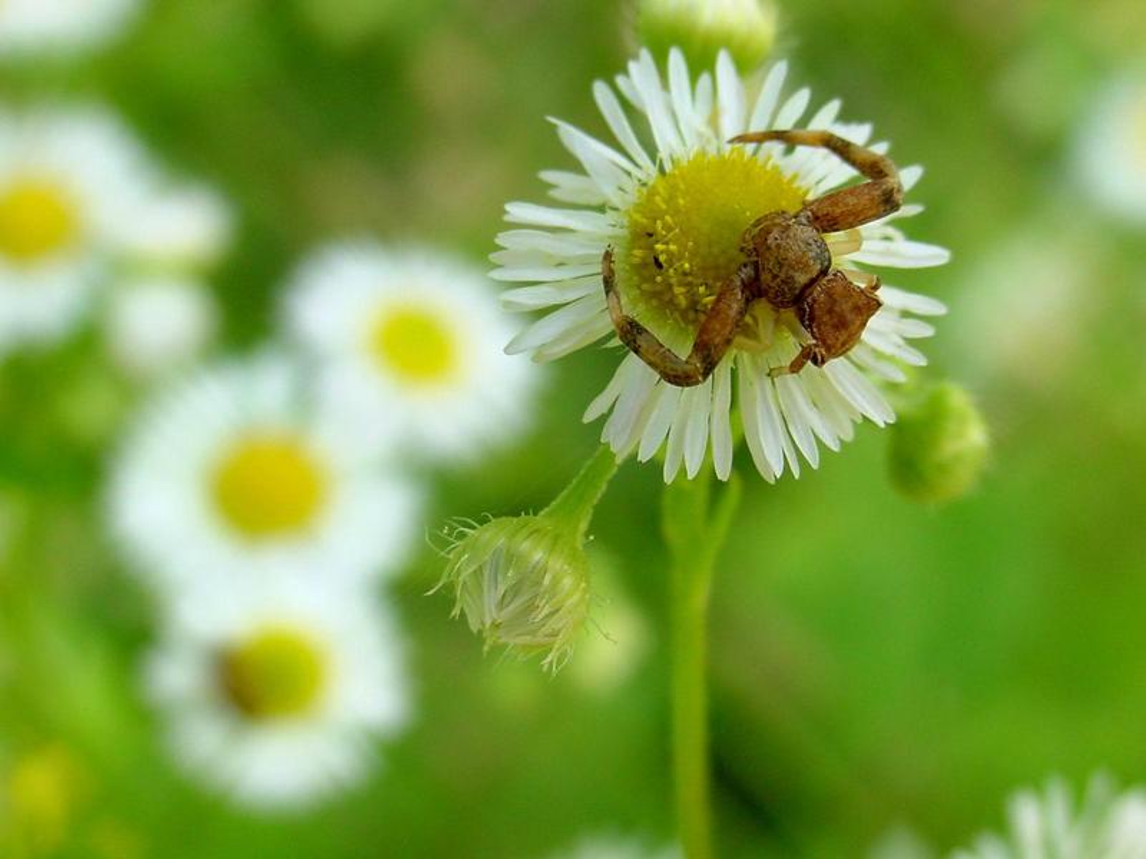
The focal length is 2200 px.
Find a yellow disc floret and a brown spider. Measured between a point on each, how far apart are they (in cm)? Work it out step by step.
Yellow disc floret: pixel (695, 232), depth: about 7.6 cm
Brown spider: pixel (782, 271), depth: about 7.3 cm
Offset in the image plane: about 0.3 cm
Depth offset = 7.6 - 7.3 = 0.3 cm
Total distance = sqrt(offset in the image plane^2 + depth offset^2) = sqrt(0.3^2 + 0.3^2) = 0.4 cm
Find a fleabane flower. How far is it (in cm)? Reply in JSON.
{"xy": [698, 252], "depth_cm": 7.6}
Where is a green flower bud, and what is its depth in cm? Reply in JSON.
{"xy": [530, 571], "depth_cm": 7.5}
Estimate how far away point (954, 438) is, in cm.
8.4
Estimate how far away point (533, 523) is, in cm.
7.6
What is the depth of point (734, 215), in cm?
7.6
